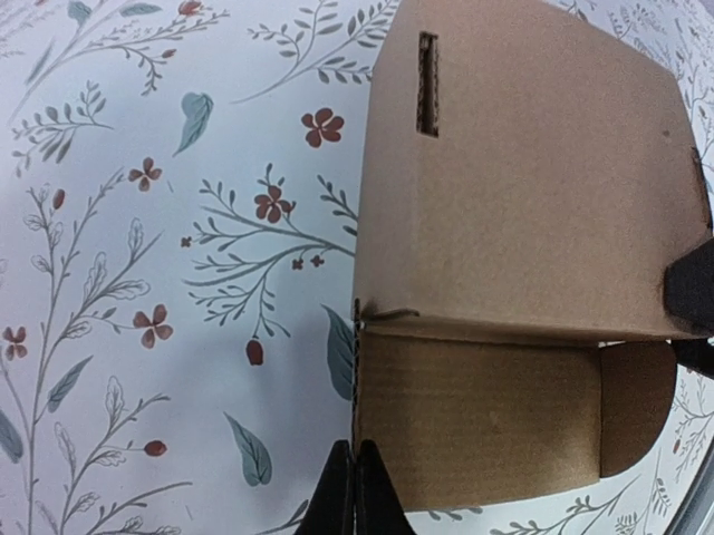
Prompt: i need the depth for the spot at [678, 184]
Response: Roughly 3.5 in from the viewpoint.

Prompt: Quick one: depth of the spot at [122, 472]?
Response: Close to 4.0 in.

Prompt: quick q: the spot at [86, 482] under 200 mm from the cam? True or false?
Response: true

